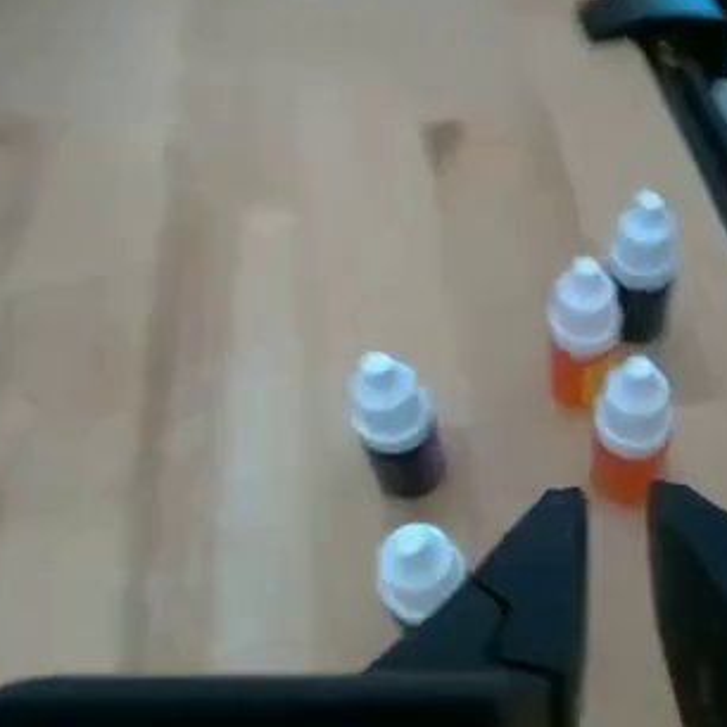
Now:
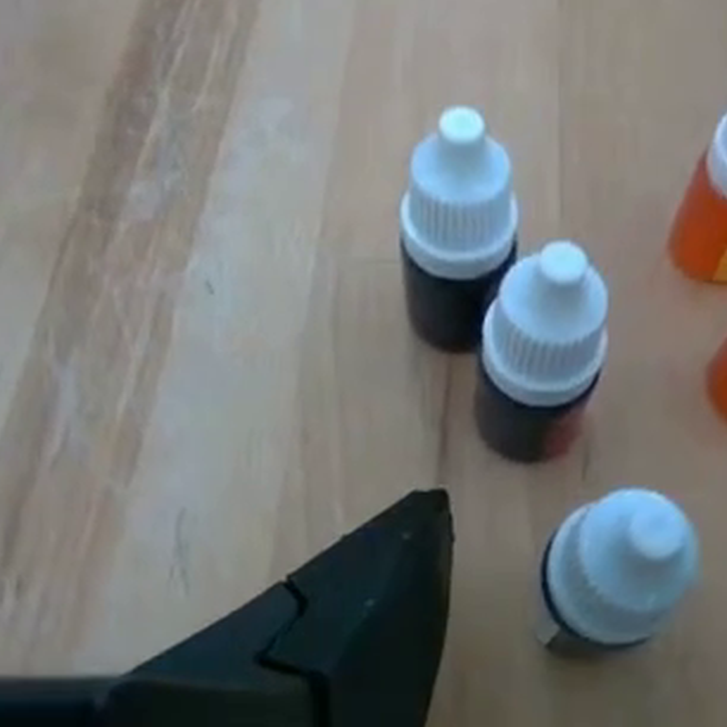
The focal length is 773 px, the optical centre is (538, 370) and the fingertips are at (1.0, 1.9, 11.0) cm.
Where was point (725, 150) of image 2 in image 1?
[560, 326]
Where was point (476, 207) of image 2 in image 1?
[397, 409]
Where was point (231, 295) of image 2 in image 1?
[251, 495]
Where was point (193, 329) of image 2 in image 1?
[231, 521]
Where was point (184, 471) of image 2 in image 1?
[243, 619]
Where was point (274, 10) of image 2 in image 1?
[241, 286]
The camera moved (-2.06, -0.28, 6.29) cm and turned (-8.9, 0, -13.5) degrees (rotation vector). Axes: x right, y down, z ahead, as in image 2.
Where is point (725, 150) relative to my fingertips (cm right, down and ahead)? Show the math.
In image 1: (560, 326)
Lens distortion: small
With the camera's turn undone = (560, 326) rotated by (8.9, 0, 13.5) degrees = (585, 211)
Disparity in x = 585 − 725 = -140 px
Pixels from centre = 585 − 538 = 47 px
Depth = (focal length × move right − pixels from centre × move ahead) ÷ disparity = (773 × (-2.06) − 47 × 6.29) ÷ (-140) = (-1592.38 − 295.63) ÷ (-140) = -1888.01 ÷ (-140) = 13.5 cm
Right of the camera = (x − centre x) × depth ÷ focal length = (725 − 538) × 13.5 ÷ 773 = 3.3 cm
Down from the camera = (y − centre y) × depth ÷ focal length = (150 − 370) × 13.5 ÷ 773 = -3.8 cm
Offset = (right, down, depth) − fingertips = (3.3, -3.8, 13.5) − (1.0, 1.9, 11.0) = (2.3, -5.7, 2.5) cm
Between the fingers? no
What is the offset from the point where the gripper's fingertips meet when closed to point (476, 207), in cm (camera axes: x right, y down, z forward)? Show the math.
In image 1: (397, 409)
Lens distortion: small
With the camera's turn undone = (397, 409) rotated by (8.9, 0, 13.5) degrees = (405, 255)
Disparity in x = 405 − 476 = -71 px
Pixels from centre = 405 − 538 = -133 px
Depth = (focal length × move right − pixels from centre × move ahead) ÷ disparity = (773 × (-2.06) − (-133) × 6.29) ÷ (-71) = (-1592.38 − (-836.57)) ÷ (-71) = -755.81 ÷ (-71) = 10.6 cm
Right of the camera = (x − centre x) × depth ÷ focal length = (476 − 538) × 10.6 ÷ 773 = -0.9 cm
Down from the camera = (y − centre y) × depth ÷ focal length = (207 − 370) × 10.6 ÷ 773 = -2.2 cm
Offset = (right, down, depth) − fingertips = (-0.9, -2.2, 10.6) − (1.0, 1.9, 11.0) = (-1.9, -4.1, -0.4) cm
Between the fingers? no
